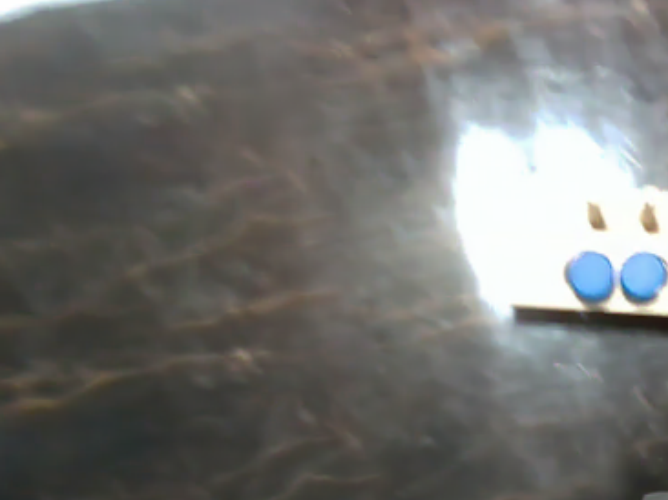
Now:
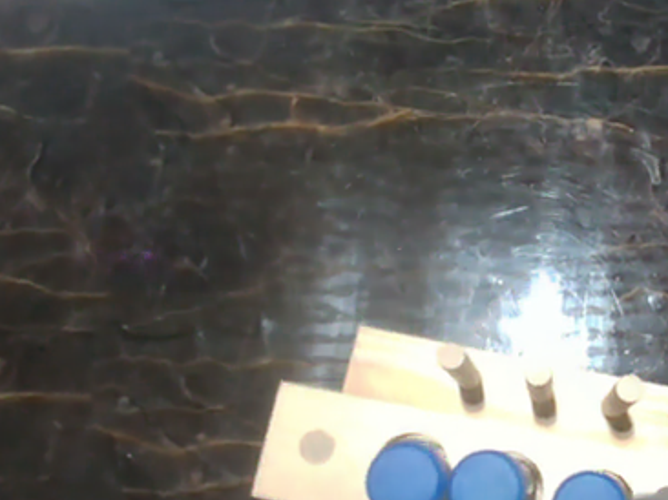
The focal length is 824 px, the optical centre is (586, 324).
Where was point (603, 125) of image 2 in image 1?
[646, 3]
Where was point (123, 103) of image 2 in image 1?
[287, 67]
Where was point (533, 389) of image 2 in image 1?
[642, 216]
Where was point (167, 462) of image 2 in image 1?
[392, 322]
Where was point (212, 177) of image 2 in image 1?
[368, 111]
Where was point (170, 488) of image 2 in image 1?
[399, 338]
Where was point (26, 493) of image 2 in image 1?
[301, 362]
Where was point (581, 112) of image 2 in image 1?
[629, 0]
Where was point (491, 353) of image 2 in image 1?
[603, 199]
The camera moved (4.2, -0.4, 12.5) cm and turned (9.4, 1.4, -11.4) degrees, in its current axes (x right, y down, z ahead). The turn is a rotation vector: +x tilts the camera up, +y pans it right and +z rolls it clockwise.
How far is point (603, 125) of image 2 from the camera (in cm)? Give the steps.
Match in image 1: (646, 3)
Lens distortion: small
With the camera's turn undone = (646, 3) rotated by (-9.4, -1.4, 11.4) degrees = (670, 165)
Disparity in x = 670 - 603 = 67 px
Pixels from centre = 670 - 586 = 84 px
Depth = (focal length × move right - pixels from centre × move ahead) / disparity = (824 × 4.2 - 84 × 12.5) / 67 = (3460.8 - 1050) / 67 = 2410.8 / 67 = 36.0 cm
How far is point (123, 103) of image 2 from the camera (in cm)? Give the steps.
Match in image 1: (287, 67)
Lens distortion: small
With the camera's turn undone = (287, 67) rotated by (-9.4, -1.4, 11.4) degrees = (319, 154)
Disparity in x = 319 - 123 = 196 px
Pixels from centre = 319 - 586 = -267 px
Depth = (focal length × move right - pixels from centre × move ahead) / disparity = (824 × 4.2 - (-267) × 12.5) / 196 = (3460.8 - (-3337.5)) / 196 = 6798.3 / 196 = 34.7 cm
